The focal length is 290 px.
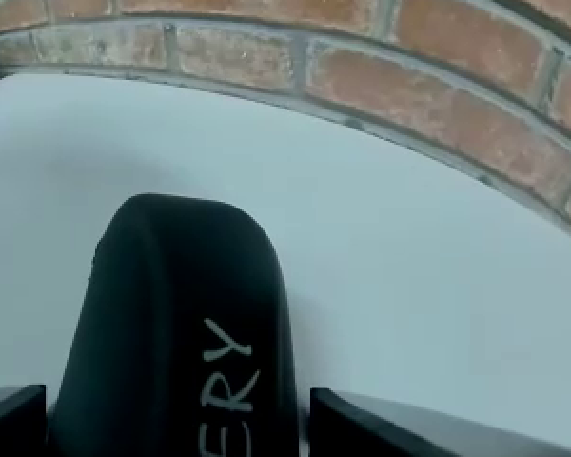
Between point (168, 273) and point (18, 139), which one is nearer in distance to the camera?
point (168, 273)

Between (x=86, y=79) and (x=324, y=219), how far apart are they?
33.8cm

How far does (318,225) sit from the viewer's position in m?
0.18

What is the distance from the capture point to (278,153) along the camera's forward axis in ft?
0.73

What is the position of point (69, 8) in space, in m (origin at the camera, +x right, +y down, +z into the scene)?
(-0.219, -0.271, 0.230)

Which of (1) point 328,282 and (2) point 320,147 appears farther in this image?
(2) point 320,147

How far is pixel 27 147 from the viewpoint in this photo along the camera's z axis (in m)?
0.18

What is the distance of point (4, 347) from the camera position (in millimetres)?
85

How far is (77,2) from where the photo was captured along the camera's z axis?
22.4 centimetres

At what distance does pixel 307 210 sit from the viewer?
187 millimetres

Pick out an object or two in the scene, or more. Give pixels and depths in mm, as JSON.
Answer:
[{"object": "case", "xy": [176, 414], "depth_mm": 73}]

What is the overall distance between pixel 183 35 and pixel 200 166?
0.491 feet

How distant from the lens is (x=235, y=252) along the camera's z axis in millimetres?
109

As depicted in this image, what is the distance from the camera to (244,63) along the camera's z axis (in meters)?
0.25

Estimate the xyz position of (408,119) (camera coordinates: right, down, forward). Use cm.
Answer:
(10.2, -8.6, 24.1)

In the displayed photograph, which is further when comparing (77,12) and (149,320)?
(77,12)

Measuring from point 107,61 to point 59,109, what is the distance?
88mm

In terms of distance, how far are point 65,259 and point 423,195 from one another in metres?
0.24
